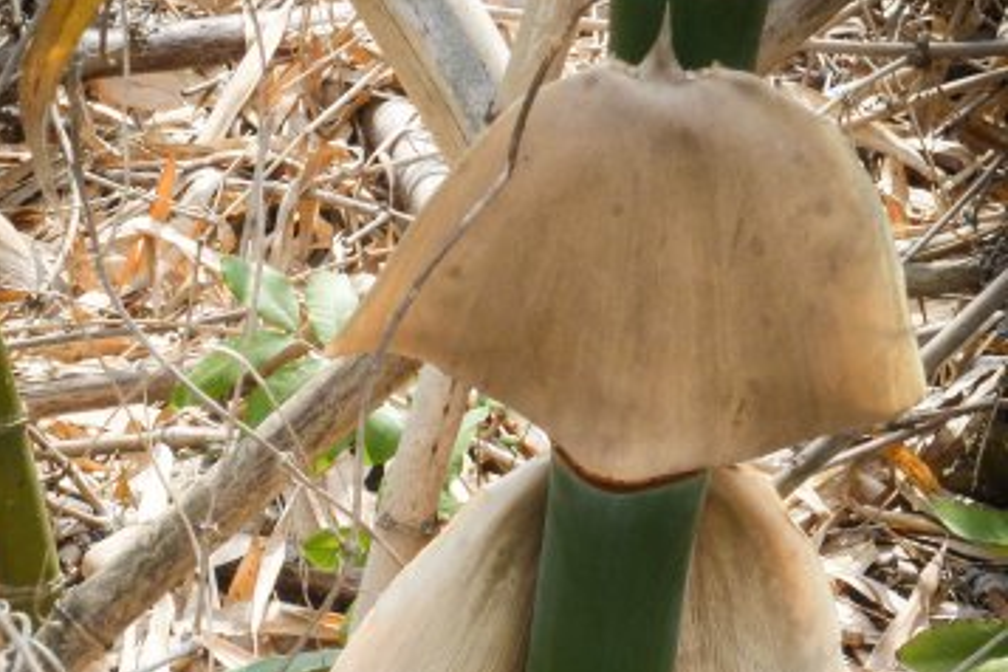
**Grasp planning: width of the dried bamboo leaf at column 656, row 275? Round it.**
17 centimeters

**Give the depth of the dried bamboo leaf at column 656, row 275 relative to the camera. Round it.**
96 centimeters

